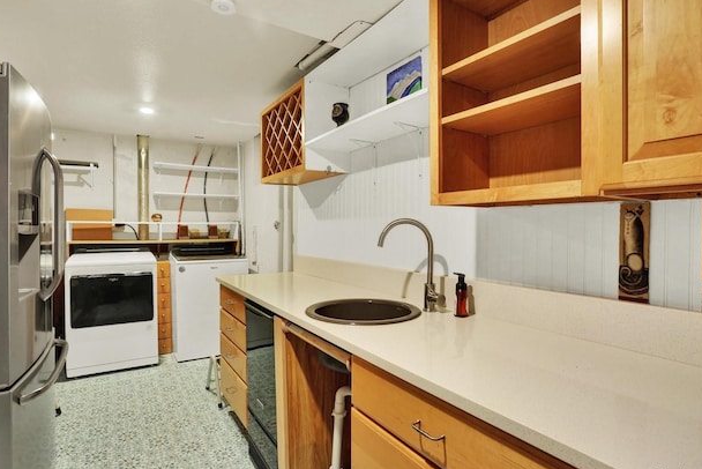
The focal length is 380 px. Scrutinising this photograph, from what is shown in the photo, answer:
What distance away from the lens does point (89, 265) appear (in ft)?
10.3

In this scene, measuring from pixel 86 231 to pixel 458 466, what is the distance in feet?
14.0

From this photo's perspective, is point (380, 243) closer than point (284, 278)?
Yes

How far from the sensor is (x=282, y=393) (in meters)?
1.59

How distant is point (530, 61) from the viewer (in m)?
1.16

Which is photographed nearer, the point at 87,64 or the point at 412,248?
the point at 412,248

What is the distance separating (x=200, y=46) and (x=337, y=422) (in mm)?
2091

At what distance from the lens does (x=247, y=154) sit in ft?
14.4

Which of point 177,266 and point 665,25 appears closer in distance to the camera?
point 665,25

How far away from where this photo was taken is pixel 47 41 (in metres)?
2.09

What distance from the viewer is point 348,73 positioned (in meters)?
2.07

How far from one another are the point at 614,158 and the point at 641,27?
0.27 meters

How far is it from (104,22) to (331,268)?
1.78 metres

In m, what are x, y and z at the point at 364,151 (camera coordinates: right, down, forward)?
(0.08, -0.48, 2.18)

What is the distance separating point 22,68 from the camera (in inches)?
95.3

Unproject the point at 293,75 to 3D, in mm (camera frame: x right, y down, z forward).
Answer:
(-393, -1091, 2610)

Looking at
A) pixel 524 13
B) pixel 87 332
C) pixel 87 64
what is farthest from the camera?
pixel 87 332

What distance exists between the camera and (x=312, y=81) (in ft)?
7.12

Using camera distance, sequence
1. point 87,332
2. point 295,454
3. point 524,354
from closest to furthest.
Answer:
point 524,354
point 295,454
point 87,332

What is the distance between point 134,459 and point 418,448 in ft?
6.06

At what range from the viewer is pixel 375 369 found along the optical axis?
3.43 ft

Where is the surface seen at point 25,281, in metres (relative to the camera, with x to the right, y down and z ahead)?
(-1.04, 0.15, 1.21)

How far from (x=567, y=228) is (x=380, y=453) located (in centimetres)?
90
